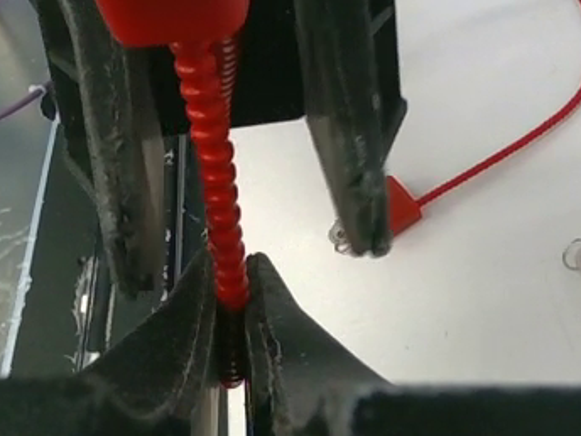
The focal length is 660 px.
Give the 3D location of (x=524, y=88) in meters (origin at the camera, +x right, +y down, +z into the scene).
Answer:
(0.157, -0.087, 0.453)

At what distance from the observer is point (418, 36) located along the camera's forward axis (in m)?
0.512

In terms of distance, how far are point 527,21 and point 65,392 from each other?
510mm

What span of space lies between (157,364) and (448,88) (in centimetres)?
42.6

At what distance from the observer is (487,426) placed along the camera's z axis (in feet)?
0.113

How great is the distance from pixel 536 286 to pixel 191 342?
1.060 ft

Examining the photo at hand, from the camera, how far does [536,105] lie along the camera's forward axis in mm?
442

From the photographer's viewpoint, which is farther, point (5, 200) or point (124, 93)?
point (5, 200)

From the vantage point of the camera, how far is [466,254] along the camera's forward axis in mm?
401

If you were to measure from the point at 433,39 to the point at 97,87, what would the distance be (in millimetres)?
447

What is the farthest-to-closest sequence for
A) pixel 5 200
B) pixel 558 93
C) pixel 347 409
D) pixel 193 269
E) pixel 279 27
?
1. pixel 5 200
2. pixel 558 93
3. pixel 279 27
4. pixel 193 269
5. pixel 347 409

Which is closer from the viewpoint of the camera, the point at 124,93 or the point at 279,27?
the point at 124,93

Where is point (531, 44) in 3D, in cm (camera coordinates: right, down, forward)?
(16.9, -12.2, 47.2)

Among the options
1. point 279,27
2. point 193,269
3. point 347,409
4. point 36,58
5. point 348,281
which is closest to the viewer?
point 347,409

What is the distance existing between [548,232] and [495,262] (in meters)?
0.035

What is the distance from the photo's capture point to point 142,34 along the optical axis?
8.3cm

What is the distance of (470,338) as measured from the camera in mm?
373

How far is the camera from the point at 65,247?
502 millimetres

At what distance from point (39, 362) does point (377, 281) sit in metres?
0.238

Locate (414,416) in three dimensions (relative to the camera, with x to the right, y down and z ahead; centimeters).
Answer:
(0.6, 1.0, 3.4)

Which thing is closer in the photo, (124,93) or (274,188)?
(124,93)

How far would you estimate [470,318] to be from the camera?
37.9cm

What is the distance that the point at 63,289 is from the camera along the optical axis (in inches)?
18.88
